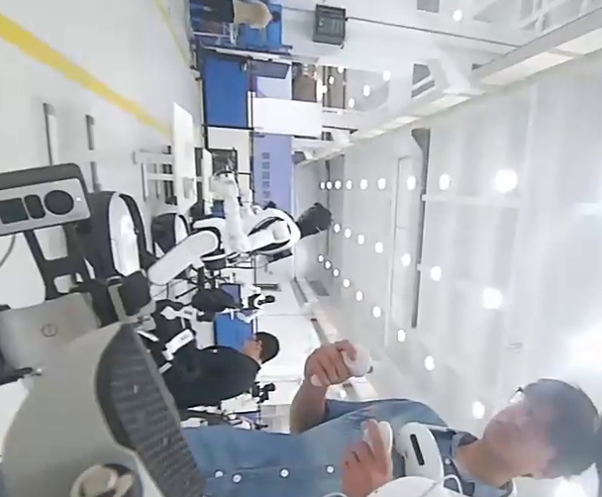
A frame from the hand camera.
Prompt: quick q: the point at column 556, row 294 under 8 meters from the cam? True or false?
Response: true

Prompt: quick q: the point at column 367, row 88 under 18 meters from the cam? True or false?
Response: true

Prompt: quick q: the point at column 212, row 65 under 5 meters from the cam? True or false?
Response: false

